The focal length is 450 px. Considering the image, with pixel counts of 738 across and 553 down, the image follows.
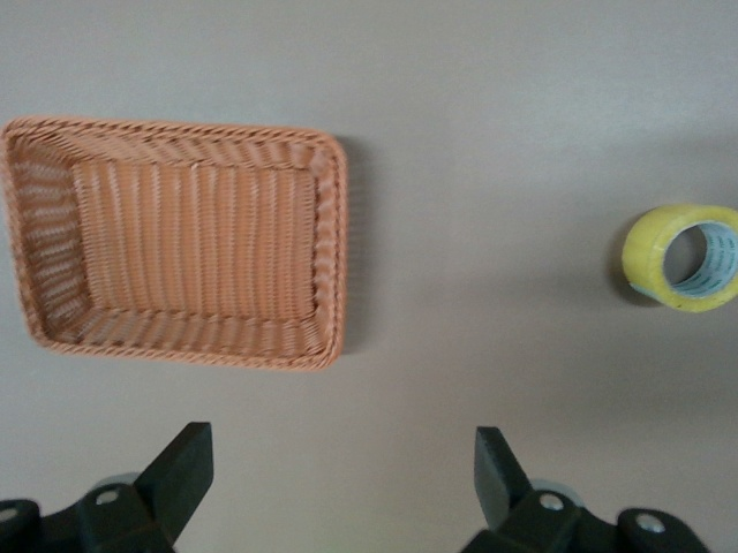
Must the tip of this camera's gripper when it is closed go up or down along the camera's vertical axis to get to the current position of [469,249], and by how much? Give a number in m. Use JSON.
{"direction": "up", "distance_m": 0.098}

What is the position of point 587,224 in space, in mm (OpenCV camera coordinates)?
(238, -64, 493)

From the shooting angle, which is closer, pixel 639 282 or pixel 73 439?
pixel 639 282

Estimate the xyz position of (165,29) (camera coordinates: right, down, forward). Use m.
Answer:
(-0.215, -0.262, 0.461)

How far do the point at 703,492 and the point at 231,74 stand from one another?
0.756 meters

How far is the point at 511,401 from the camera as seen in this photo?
0.544 metres

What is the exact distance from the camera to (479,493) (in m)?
0.145

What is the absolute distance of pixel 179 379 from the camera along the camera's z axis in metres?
0.551

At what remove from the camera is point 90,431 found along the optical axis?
22.53 inches

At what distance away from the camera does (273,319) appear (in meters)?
0.524

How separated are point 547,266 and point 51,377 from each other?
619 mm

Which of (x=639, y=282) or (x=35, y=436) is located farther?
(x=35, y=436)

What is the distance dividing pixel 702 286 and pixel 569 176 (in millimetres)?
187

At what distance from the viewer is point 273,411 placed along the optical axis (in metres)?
0.557

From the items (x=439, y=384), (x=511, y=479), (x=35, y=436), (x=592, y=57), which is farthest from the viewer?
(x=35, y=436)

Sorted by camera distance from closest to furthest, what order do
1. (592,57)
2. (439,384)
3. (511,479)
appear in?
1. (511,479)
2. (592,57)
3. (439,384)

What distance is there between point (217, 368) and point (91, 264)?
188 millimetres

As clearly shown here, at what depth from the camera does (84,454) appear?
22.84 inches

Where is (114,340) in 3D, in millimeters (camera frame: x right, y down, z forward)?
(-285, 65, 491)

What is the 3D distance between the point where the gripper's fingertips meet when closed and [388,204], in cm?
36.3

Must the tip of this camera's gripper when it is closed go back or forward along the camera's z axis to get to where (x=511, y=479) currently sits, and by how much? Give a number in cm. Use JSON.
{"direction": "back", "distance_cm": 4.9}

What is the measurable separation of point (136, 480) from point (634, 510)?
0.403 feet

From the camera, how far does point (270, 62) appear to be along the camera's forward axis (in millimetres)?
465

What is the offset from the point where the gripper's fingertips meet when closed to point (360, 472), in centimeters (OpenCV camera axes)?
(-0.5, 18.4, 40.9)

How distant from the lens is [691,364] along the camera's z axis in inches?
20.74

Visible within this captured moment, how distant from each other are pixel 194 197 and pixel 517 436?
0.477 meters
